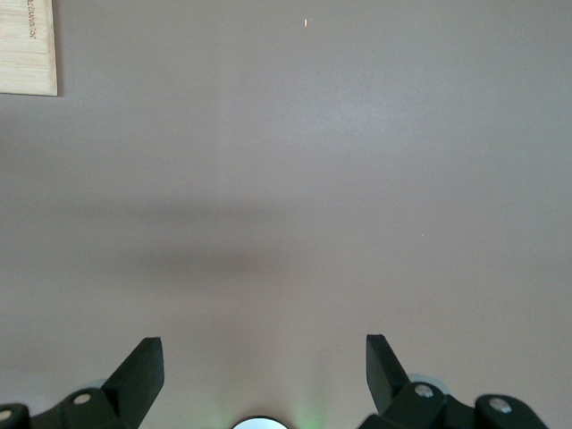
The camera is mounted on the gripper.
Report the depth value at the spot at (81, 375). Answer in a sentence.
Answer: The z-distance from the camera to the spot at (81, 375) is 68.7 cm.
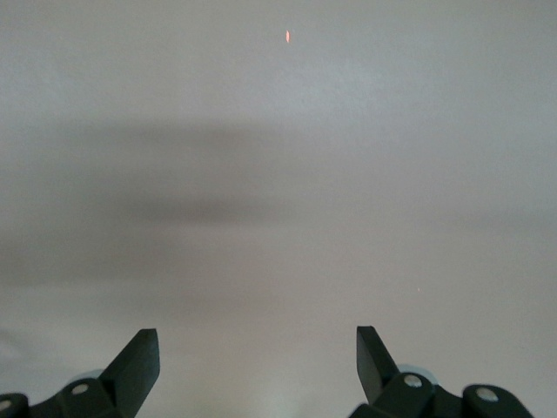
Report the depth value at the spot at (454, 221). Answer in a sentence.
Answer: The z-distance from the camera to the spot at (454, 221) is 50.0 cm.
